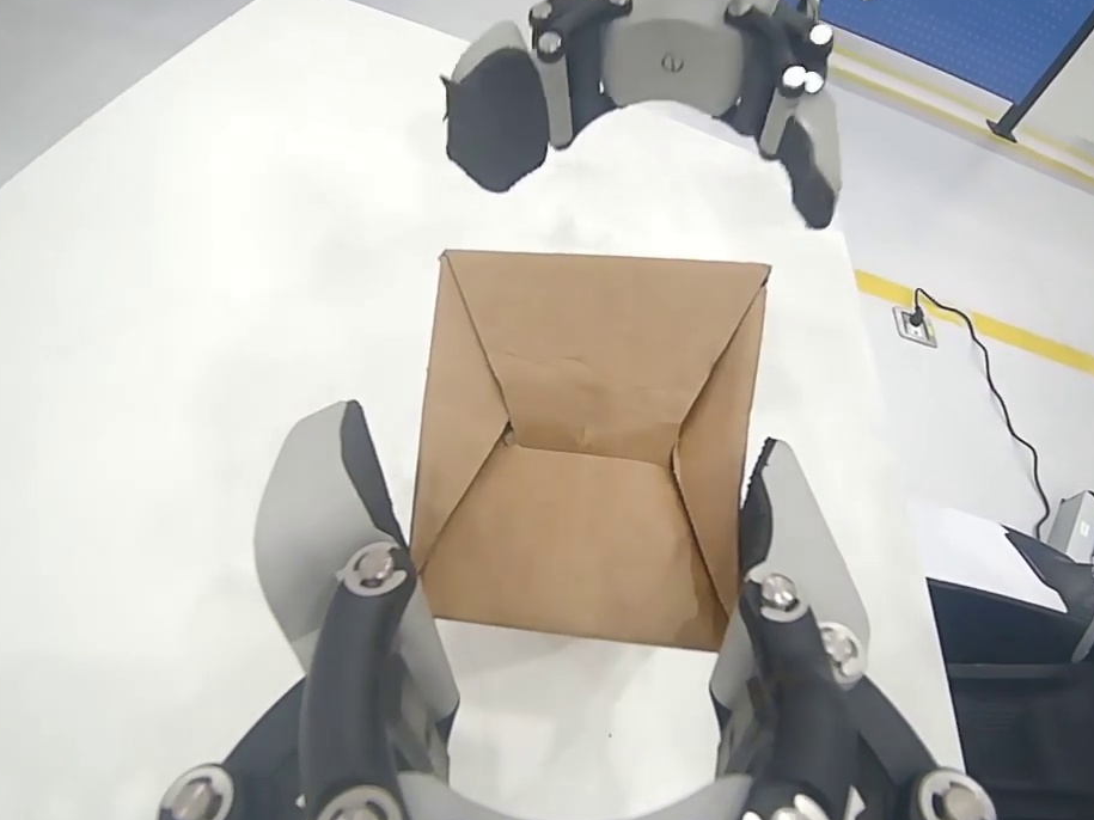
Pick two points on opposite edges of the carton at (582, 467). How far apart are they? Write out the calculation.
Real span ≈ 8.2 cm
Edge pixels: (565, 635), (605, 255)
Span in pixels = √((605 - 565)² + (635 - 255)²) = 382 px
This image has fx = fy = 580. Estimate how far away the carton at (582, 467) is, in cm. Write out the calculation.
Depth = focal length × real span / span in pixels = 580 × 8.2 / 382 = 12.5 cm
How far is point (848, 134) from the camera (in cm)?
221.6
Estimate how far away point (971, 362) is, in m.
1.585
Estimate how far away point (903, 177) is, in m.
2.125
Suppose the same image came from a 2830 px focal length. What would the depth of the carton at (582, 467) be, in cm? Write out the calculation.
Depth = focal length × real span / span in pixels = 2830 × 8.2 / 382 = 60.7 cm
